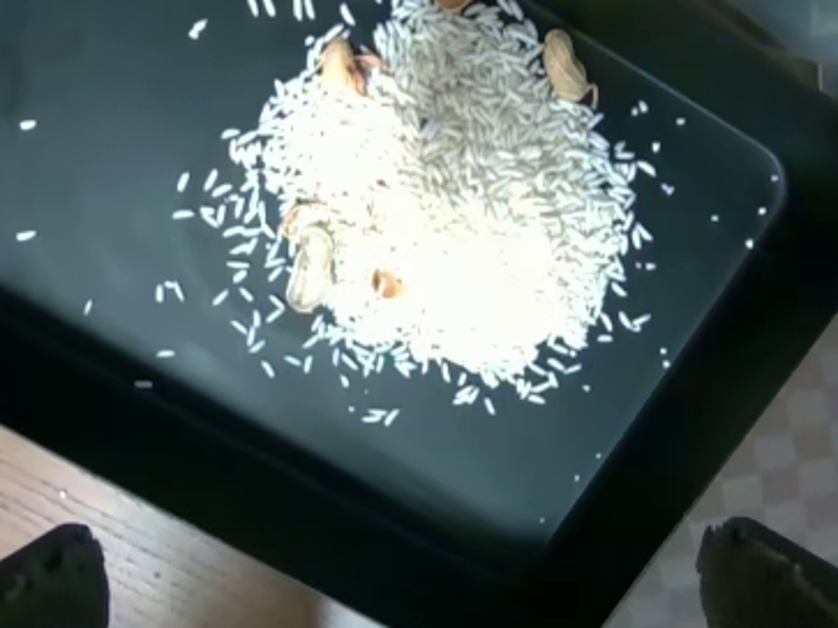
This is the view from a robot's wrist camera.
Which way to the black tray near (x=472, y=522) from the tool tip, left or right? right
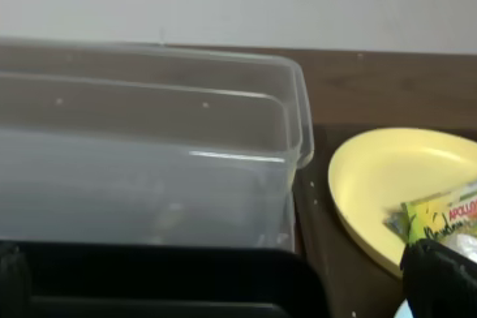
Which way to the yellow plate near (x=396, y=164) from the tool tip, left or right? right
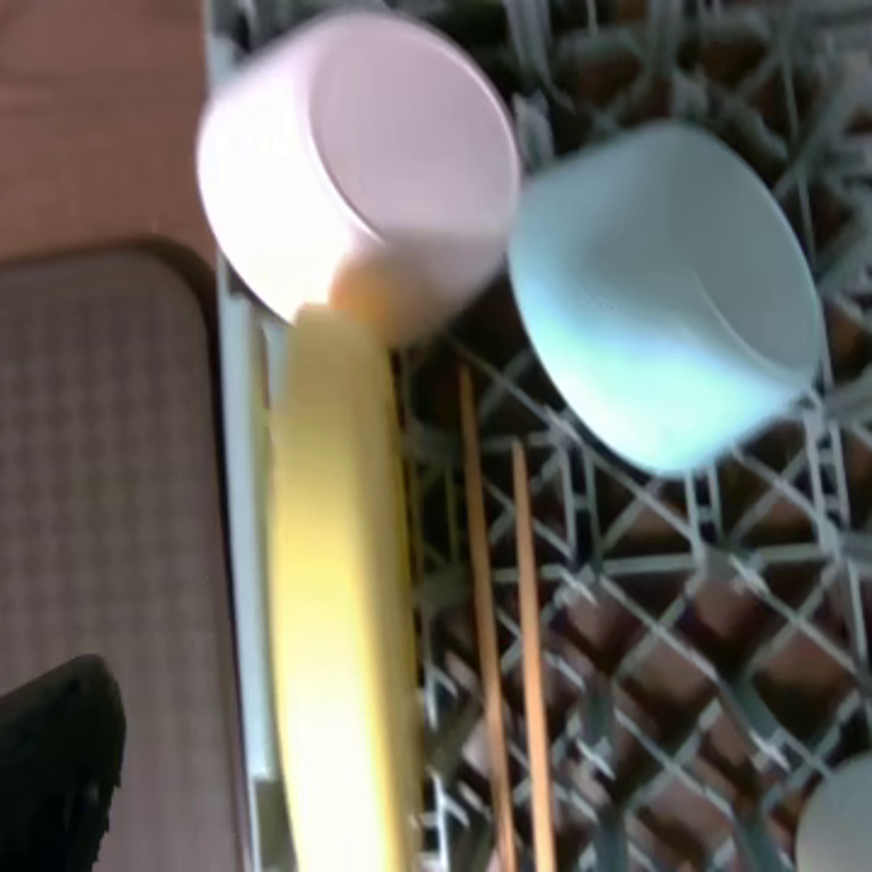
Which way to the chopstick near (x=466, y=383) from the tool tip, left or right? left
